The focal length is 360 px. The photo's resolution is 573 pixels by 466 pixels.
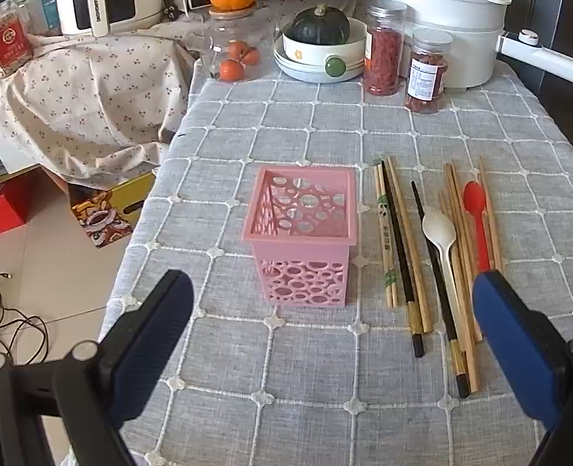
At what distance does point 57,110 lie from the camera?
58.2 cm

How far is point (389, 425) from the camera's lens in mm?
235

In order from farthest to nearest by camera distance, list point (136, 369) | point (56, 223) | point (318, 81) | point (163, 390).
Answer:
1. point (56, 223)
2. point (318, 81)
3. point (163, 390)
4. point (136, 369)

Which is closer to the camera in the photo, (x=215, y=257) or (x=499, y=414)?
(x=499, y=414)

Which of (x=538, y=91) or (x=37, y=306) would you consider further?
(x=37, y=306)

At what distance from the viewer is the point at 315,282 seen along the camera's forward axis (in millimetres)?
277

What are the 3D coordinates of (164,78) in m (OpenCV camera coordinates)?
(-0.244, -0.287, 0.624)

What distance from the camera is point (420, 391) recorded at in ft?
0.815

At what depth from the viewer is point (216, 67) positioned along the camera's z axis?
56.9cm

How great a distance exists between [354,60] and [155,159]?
1.489 ft

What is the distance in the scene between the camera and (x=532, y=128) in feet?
1.437

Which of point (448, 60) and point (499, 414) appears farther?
point (448, 60)

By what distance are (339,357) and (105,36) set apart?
2.183 feet

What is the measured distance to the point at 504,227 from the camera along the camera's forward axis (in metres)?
0.339

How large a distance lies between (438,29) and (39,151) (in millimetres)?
759

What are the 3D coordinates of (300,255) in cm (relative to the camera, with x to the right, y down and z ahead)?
(0.9, 1.5, 24.9)

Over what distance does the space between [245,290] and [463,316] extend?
0.193 m

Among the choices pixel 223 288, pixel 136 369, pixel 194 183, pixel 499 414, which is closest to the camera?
pixel 136 369

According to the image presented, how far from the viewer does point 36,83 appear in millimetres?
541

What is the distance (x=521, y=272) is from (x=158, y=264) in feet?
1.188

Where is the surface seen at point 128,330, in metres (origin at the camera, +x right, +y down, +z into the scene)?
(-0.041, 0.026, 0.084)

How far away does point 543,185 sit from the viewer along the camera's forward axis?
0.367m

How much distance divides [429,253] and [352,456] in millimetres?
200
